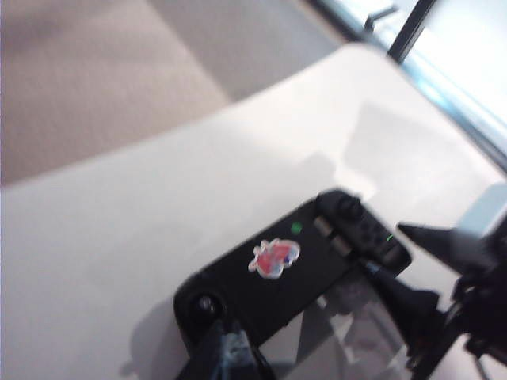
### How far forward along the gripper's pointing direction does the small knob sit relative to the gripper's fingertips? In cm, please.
14.5 cm

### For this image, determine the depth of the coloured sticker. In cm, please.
33.0 cm

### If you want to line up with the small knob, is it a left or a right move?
Left

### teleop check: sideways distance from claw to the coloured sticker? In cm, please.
2.1 cm to the right

